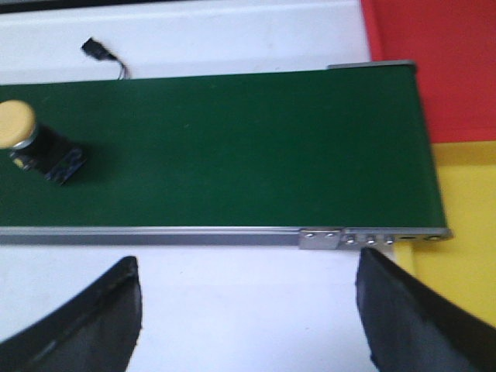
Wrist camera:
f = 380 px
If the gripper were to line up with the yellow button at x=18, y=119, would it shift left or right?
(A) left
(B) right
A
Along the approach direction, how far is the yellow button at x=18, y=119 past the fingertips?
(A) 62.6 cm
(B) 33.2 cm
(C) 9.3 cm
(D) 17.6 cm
D
